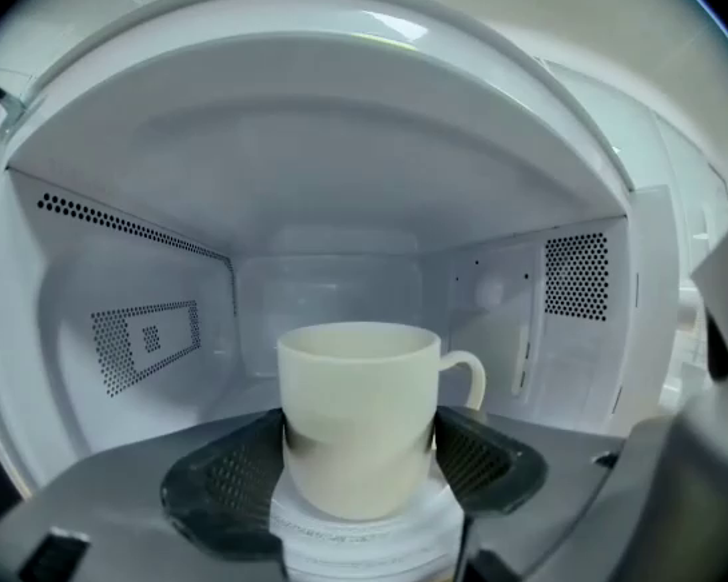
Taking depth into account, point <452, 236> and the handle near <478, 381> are 0.160 meters apart.
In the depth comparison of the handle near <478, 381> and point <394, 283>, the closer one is the handle near <478, 381>.
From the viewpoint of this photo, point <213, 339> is 0.222 meters away.
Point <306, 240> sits 0.244 meters from the camera.
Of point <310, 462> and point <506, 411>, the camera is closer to point <310, 462>.
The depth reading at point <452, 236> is 0.206 meters.
